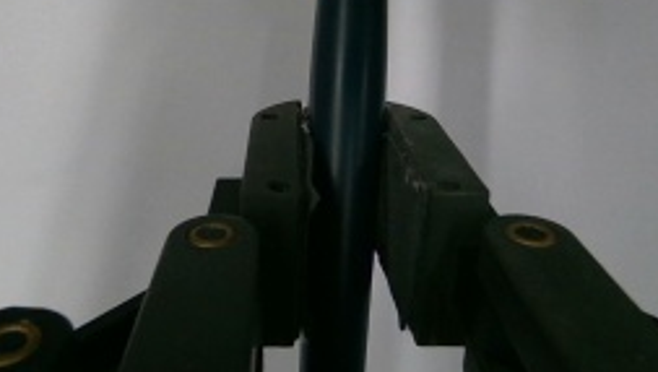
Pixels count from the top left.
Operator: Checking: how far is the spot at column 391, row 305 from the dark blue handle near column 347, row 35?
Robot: 0.078 m
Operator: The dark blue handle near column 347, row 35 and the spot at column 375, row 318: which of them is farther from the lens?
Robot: the spot at column 375, row 318
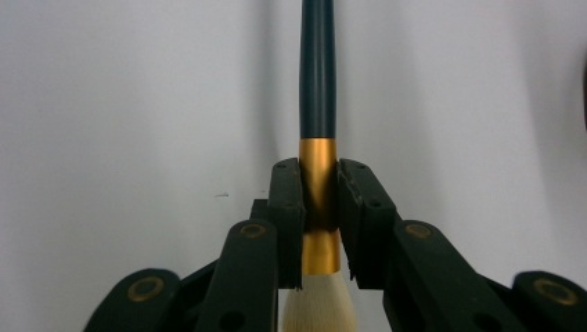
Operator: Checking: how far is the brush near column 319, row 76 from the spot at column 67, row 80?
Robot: 0.117 m
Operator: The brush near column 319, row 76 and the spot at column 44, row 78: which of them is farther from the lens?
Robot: the spot at column 44, row 78
